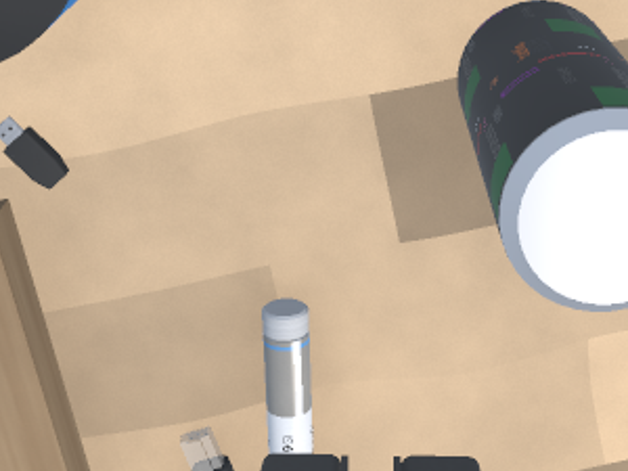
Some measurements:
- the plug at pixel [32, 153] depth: 16.6 inches
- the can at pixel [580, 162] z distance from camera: 11.2 inches
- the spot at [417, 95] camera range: 16.4 inches
